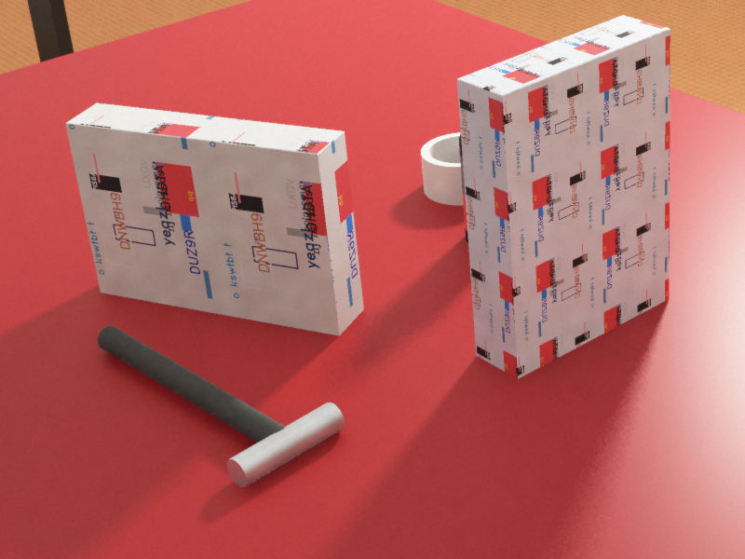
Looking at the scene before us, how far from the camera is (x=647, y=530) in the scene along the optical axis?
3.820 feet

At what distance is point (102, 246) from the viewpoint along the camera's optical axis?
1.551m

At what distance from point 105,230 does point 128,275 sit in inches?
2.08

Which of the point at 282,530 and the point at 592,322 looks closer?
the point at 282,530

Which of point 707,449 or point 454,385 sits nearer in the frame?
point 707,449

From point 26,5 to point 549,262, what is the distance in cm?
446.4

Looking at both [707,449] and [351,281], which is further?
[351,281]

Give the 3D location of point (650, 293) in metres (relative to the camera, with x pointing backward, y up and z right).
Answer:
(-1.445, -0.014, 0.269)

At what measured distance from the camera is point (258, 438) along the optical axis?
1298 mm

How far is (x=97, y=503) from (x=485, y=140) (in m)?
0.450

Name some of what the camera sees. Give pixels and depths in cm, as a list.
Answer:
- box (220, 214): 145.7 cm

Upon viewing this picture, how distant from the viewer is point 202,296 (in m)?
1.521

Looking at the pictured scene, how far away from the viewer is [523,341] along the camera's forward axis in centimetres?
135.4

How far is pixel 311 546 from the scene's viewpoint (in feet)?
3.890

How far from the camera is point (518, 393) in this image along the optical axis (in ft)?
4.420

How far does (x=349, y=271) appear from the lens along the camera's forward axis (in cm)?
146.2

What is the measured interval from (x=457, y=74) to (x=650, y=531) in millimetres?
1000

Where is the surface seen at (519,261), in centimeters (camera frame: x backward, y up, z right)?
(-131.4, 1.6, 12.9)
